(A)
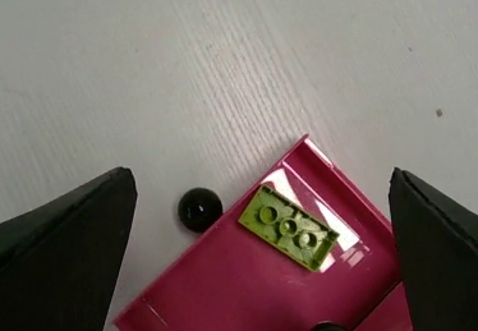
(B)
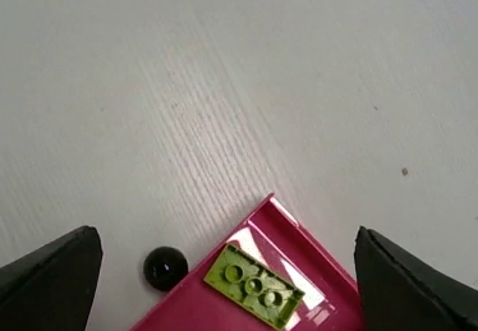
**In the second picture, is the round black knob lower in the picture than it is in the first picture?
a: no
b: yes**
b

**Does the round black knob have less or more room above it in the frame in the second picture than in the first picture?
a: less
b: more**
b

